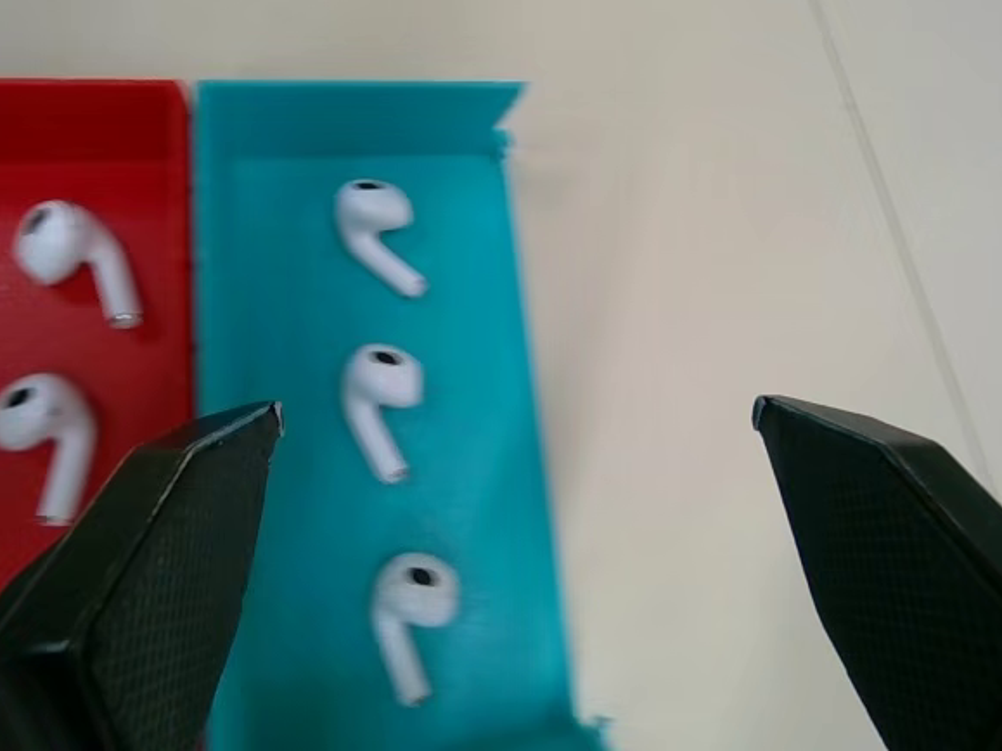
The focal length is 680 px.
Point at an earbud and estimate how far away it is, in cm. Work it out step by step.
Position in the image: (42, 409)
Endpoints: (14, 383), (82, 492)
Span in the image = sqrt((82 - 14)^2 + (492 - 383)^2) = 128 px
True span ≈ 3.0 cm
Distance from the camera = focal length * true span / span in the image = 680 * 3.0 / 128 = 15.9 cm
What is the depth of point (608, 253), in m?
0.215
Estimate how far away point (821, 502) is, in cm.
8.6
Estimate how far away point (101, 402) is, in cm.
16.9
